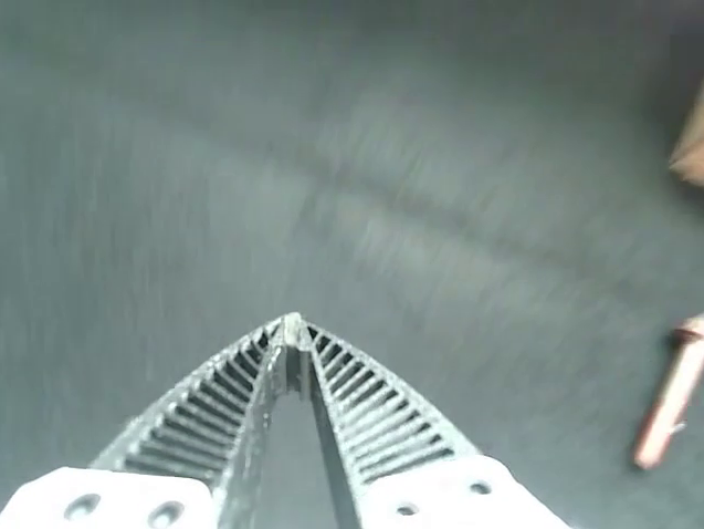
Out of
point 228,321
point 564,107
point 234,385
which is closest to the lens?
point 234,385

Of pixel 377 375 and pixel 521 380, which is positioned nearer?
pixel 377 375

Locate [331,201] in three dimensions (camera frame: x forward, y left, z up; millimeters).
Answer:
(253, 11, 32)

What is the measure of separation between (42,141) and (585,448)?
0.29m

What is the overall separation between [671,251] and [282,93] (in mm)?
218

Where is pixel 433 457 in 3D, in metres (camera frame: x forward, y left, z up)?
(0.085, -0.014, -0.032)

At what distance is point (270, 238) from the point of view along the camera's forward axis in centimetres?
24.2

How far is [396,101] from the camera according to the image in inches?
10.93

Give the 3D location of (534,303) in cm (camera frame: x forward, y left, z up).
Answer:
(24.1, -8.6, -1.9)

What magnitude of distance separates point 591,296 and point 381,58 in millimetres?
170

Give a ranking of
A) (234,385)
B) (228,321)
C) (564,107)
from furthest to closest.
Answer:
(564,107)
(228,321)
(234,385)

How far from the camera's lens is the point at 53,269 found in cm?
22.6

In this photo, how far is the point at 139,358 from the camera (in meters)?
0.21

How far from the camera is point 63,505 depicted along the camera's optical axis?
0.228 feet

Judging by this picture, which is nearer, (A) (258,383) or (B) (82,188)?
(A) (258,383)

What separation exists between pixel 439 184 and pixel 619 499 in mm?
161

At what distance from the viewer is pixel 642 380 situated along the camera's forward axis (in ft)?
0.76

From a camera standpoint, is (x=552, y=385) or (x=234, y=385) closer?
(x=234, y=385)

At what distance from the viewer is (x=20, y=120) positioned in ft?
0.84

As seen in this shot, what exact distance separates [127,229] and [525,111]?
8.67 inches

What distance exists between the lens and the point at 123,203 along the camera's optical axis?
0.795 feet

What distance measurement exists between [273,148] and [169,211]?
0.205ft

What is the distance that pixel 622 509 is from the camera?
20.8 centimetres
